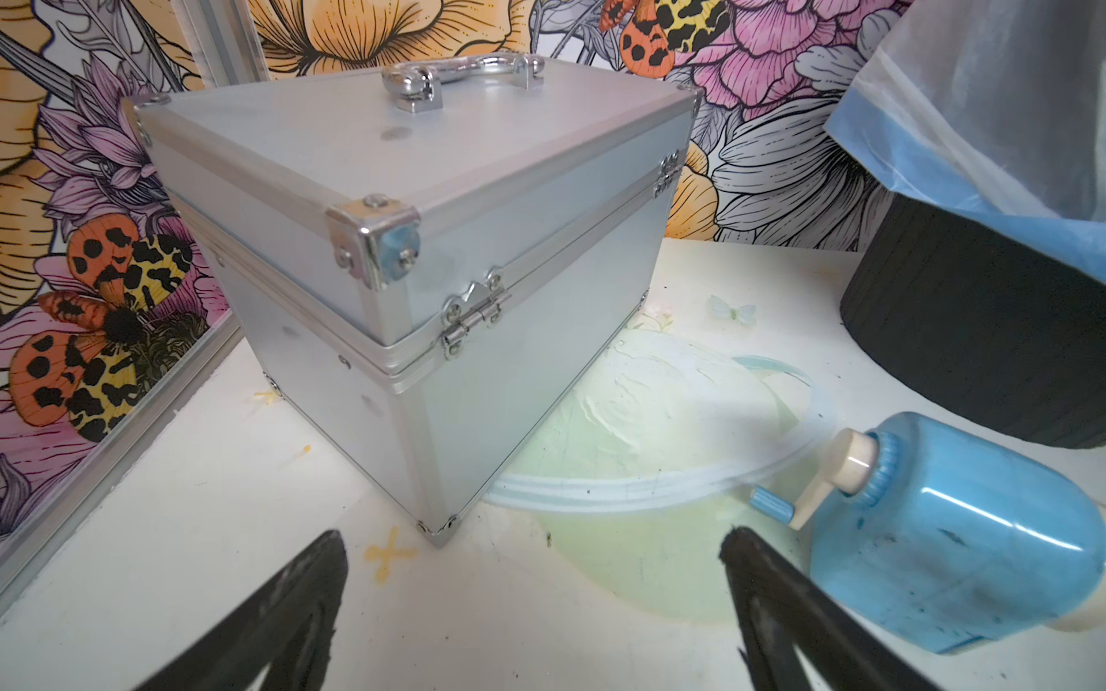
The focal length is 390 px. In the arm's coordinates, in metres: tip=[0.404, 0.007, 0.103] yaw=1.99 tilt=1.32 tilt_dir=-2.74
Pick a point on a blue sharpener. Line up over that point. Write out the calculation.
Blue sharpener: at (957, 538)
Spot straight below the gripper: (525, 659)
Offset right in the image: about 0.152 m
Offset up in the image: about 0.021 m
Image right, in the arm's axes = (cos(yaw), sin(yaw)) = (cos(1.99), sin(1.99)) = (-0.407, 0.913)
Image up, in the arm's axes = (-sin(yaw), cos(yaw)) = (-0.913, -0.407)
Move = offset right * image right + offset up * image up = 0.152 * (-0.407, 0.913) + 0.021 * (-0.913, -0.407) = (-0.081, 0.130) m
New position = tip + move = (0.404, 0.007) + (-0.081, 0.130) = (0.323, 0.137) m
Distance to move = sqrt((-0.081)^2 + 0.130^2) = 0.153 m
Lined up to begin with (within 0.02 m)? 0.153 >= 0.02, so no
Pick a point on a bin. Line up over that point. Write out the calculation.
Bin: at (982, 335)
Spot straight below the gripper: (525, 659)
Offset right in the image: about 0.286 m
Offset up in the image: about 0.148 m
Image right, in the arm's axes = (cos(yaw), sin(yaw)) = (cos(1.99), sin(1.99)) = (-0.407, 0.913)
Image up, in the arm's axes = (-sin(yaw), cos(yaw)) = (-0.913, -0.407)
Move = offset right * image right + offset up * image up = 0.286 * (-0.407, 0.913) + 0.148 * (-0.913, -0.407) = (-0.252, 0.201) m
New position = tip + move = (0.404, 0.007) + (-0.252, 0.201) = (0.152, 0.208) m
Distance to move = sqrt((-0.252)^2 + 0.201^2) = 0.322 m
Lined up to begin with (within 0.02 m)? 0.322 >= 0.02, so no
